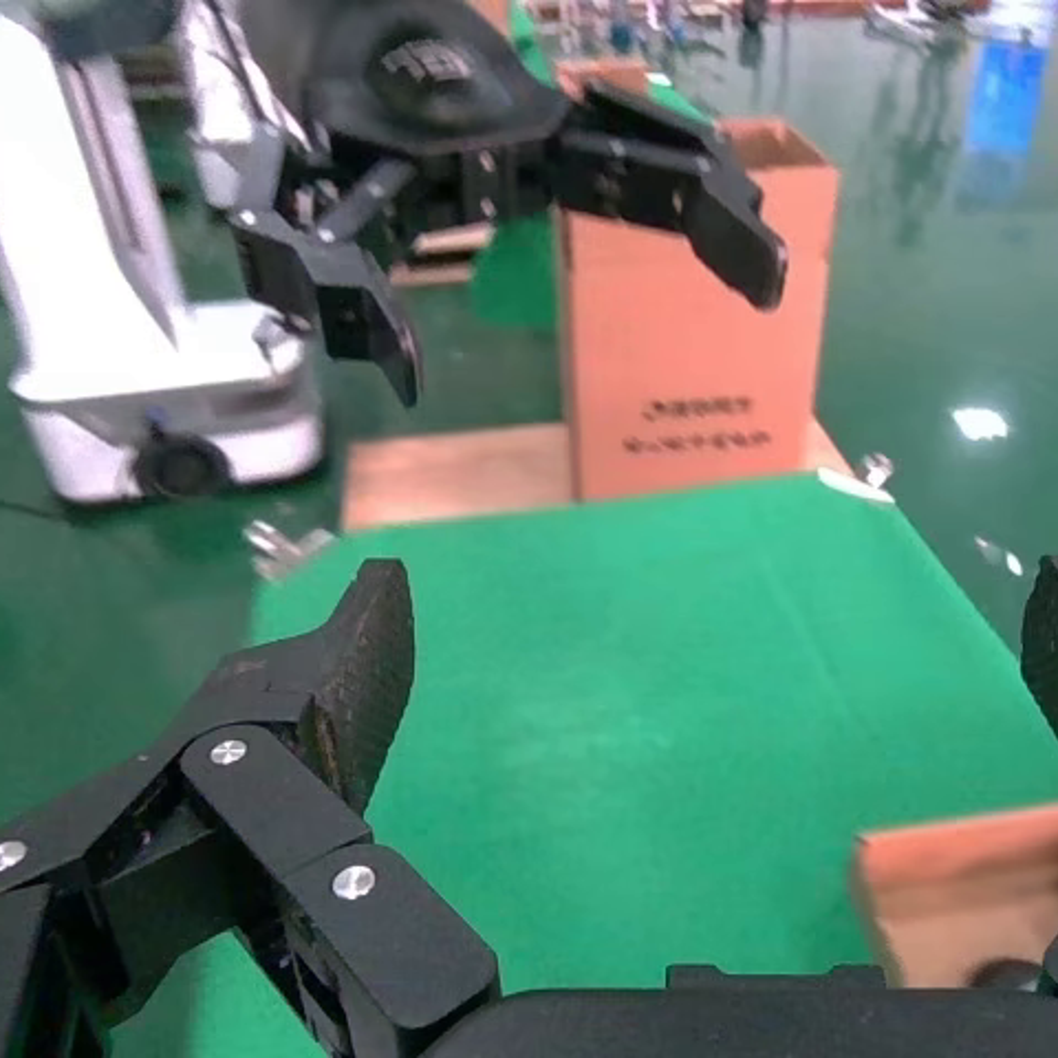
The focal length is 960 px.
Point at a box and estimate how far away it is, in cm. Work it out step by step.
Pixel: (693, 369)
Endpoints: (561, 316), (825, 299)
Size in the image = sqrt((825 - 561)^2 + (316 - 299)^2) = 265 px
Actual size: about 41.0 cm
Distance = focal length * actual size / size in the image = 960 * 41.0 / 265 = 148.5 cm
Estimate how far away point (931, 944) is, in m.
0.551
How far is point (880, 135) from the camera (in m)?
4.234
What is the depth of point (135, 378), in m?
1.847
